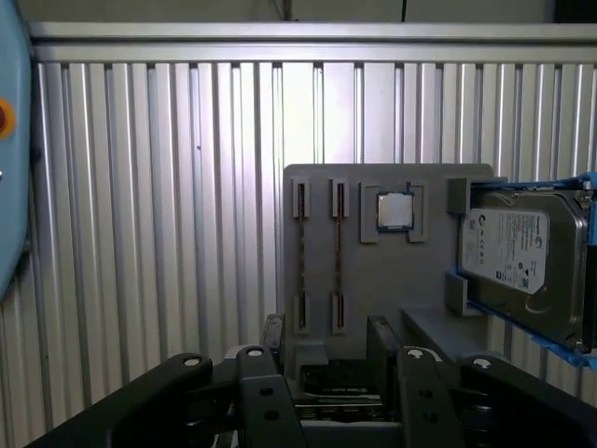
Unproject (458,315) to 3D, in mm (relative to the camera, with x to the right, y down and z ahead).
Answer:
(159, 87, 367)

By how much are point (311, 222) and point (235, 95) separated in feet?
0.459

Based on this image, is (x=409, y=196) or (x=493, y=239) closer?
(x=493, y=239)

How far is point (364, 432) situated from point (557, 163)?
1.281 ft

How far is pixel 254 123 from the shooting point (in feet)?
1.150

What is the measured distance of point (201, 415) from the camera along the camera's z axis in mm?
102

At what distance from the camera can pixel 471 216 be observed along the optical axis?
1.086ft

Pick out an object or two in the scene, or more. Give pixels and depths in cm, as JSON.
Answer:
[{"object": "hard drive", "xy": [513, 261], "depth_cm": 27.5}, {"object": "processor chip", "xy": [395, 212], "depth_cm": 34.4}, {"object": "ribbed aluminium table", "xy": [141, 233], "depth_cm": 35.7}]

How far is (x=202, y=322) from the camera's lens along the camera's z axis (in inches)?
14.49

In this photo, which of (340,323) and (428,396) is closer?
(428,396)

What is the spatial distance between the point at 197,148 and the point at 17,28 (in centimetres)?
17.4

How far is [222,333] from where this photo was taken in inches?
14.55

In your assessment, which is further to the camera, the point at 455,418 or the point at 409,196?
the point at 409,196

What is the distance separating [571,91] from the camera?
35.9cm

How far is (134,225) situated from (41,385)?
0.191m

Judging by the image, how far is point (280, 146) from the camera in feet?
1.159

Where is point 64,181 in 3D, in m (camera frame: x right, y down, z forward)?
(-0.224, -0.045, 0.349)

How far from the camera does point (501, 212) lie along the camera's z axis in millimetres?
289
